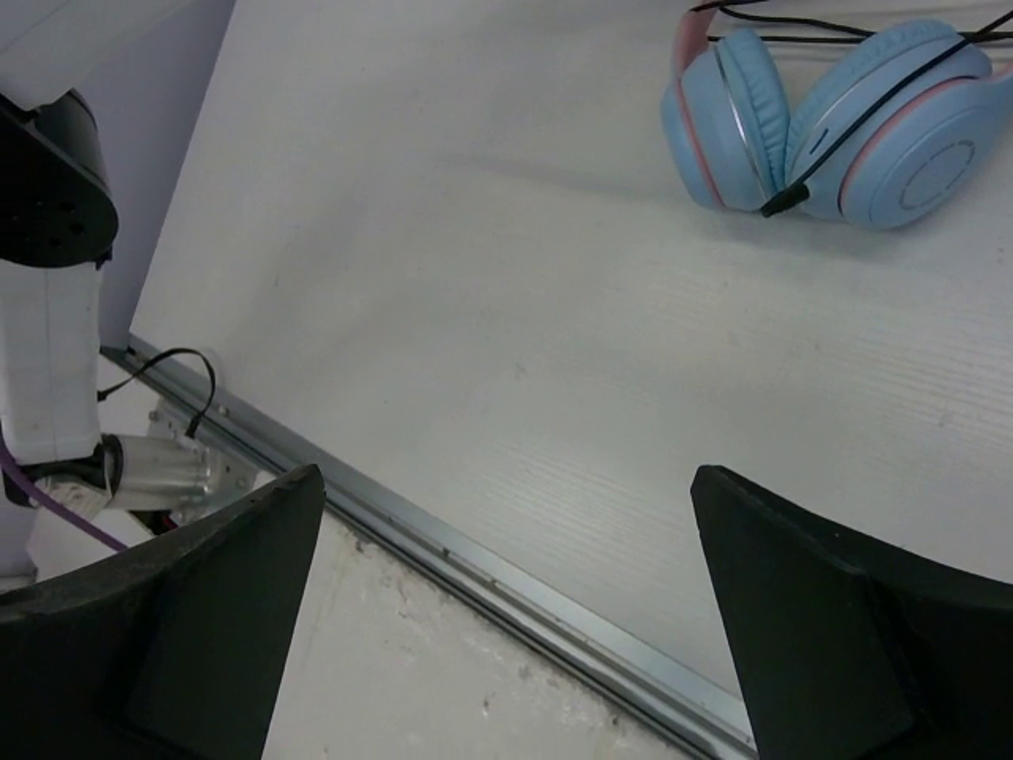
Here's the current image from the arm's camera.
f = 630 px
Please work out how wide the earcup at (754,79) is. Around 0.9 in, I'd say.
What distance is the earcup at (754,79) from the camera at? Looks like 10.8 in.
